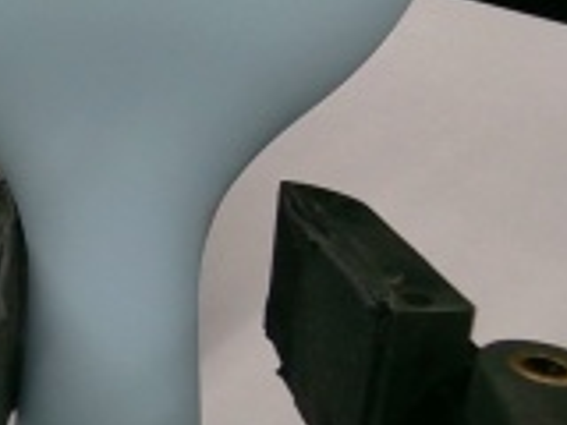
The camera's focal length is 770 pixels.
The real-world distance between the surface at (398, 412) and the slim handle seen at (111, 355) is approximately four centimetres.
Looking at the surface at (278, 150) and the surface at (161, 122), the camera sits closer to the surface at (161, 122).
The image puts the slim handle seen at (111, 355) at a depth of ten centimetres.
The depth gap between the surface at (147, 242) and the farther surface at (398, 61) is thirty-five centimetres.
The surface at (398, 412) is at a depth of eight centimetres.
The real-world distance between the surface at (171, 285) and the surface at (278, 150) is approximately twenty-seven centimetres.
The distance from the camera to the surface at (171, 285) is ten centimetres.
